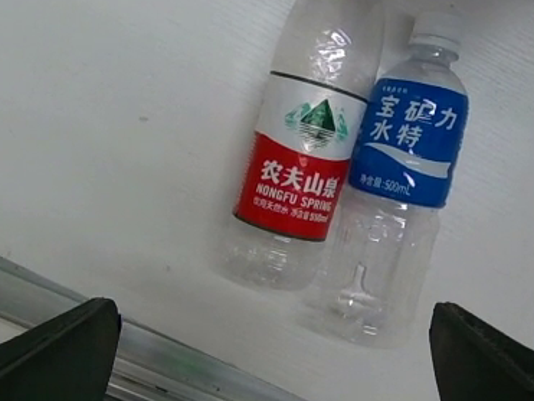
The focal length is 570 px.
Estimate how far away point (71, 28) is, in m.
0.367
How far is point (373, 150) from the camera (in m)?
0.339
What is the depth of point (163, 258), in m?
0.403
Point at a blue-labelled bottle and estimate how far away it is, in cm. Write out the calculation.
Position in the image: (361, 300)
Edge pixels: (349, 339), (452, 17)
Size in the image = √((452 − 349)² + (339 − 17)²) = 338 px
Real size ≈ 22.8 cm
Distance = focal length × real size / size in the image = 570 × 22.8 / 338 = 38.4 cm
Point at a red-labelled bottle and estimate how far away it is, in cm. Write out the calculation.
Position in the image: (326, 59)
Edge pixels: (269, 84), (362, 112)
Size in the image = √((362 − 269)² + (112 − 84)²) = 97 px
Real size ≈ 5.8 cm
Distance = focal length × real size / size in the image = 570 × 5.8 / 97 = 34.1 cm
